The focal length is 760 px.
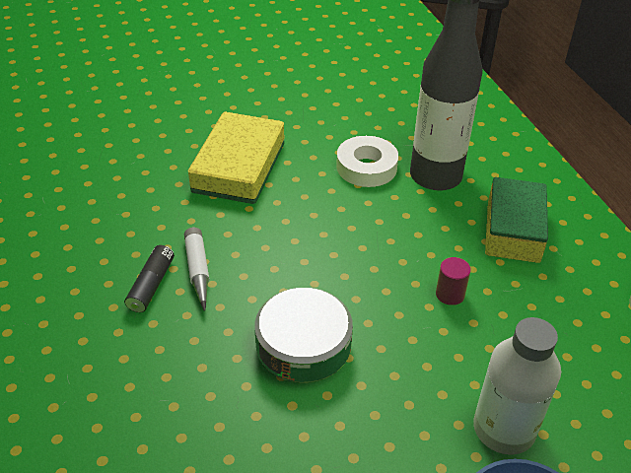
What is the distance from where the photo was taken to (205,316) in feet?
2.33

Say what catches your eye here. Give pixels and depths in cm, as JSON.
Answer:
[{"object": "can", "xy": [303, 334], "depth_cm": 65.0}, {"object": "sponge", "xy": [517, 220], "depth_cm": 75.6}, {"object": "marker", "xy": [197, 263], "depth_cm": 73.3}]

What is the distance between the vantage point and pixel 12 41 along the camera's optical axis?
105.2 centimetres

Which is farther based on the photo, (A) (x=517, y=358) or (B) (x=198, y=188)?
(B) (x=198, y=188)

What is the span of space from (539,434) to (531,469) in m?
0.05

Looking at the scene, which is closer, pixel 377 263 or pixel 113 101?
pixel 377 263

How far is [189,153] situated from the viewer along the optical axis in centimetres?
88.3

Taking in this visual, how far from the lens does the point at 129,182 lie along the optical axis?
33.23 inches

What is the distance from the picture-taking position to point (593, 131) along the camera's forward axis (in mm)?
2488

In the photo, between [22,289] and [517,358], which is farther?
[22,289]

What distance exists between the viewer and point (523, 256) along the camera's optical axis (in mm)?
759

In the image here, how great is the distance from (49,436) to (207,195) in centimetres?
30.8

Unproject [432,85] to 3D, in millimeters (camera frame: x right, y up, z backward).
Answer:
(116, 151, -758)

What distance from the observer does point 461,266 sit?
706mm

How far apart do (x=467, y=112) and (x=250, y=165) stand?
9.22 inches

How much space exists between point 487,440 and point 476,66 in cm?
36.0

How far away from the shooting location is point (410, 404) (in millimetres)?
642

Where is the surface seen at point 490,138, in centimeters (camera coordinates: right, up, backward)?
(21.0, 11.8, -91.2)
